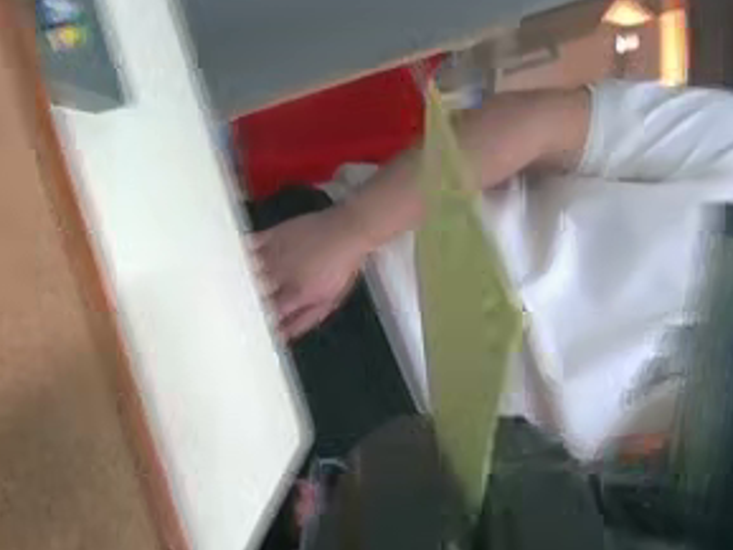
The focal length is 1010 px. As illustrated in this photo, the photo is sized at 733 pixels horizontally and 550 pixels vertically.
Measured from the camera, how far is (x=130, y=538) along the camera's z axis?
29.8 centimetres

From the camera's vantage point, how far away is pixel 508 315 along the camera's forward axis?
7.8 cm

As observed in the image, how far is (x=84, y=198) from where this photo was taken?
34.2 cm

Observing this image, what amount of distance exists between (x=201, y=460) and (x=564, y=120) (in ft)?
2.053

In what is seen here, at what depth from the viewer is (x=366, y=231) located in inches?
32.88

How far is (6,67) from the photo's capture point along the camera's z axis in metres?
0.312

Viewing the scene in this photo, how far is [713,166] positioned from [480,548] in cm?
90.8

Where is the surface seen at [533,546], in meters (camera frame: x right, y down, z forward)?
(0.012, 0.019, 0.069)

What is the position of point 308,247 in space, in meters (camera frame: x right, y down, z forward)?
(-0.049, -0.022, 0.820)

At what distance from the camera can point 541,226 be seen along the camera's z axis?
3.054 feet

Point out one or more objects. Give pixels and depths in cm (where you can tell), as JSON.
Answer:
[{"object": "note", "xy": [462, 292]}, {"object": "person", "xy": [637, 249], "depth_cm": 91.7}]

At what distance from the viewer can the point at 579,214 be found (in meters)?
0.922

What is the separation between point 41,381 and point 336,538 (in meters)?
0.219

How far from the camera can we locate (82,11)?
39.0cm
